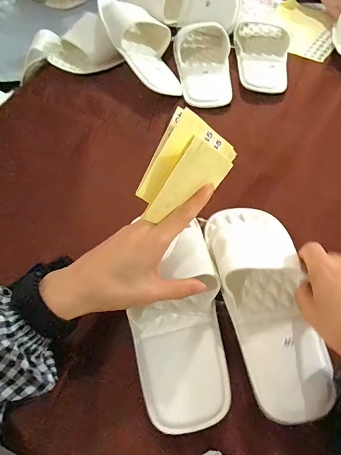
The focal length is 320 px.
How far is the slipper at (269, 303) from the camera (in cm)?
33.0
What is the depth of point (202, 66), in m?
0.525
